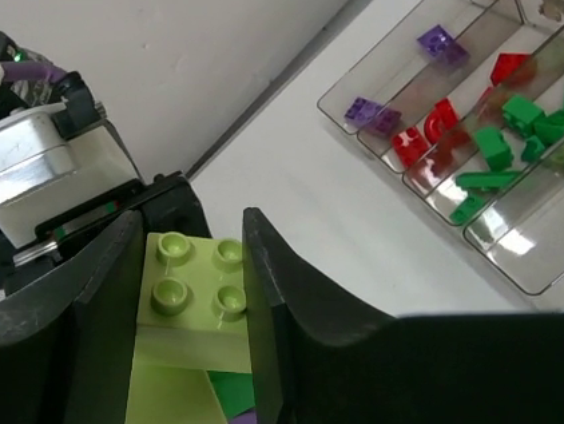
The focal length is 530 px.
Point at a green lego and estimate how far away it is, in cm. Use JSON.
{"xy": [496, 151], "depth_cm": 48.6}
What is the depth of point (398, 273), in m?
0.522
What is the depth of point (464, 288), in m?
0.477
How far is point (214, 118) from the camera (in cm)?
85.7
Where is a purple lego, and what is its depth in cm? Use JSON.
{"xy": [368, 114], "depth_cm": 62.1}
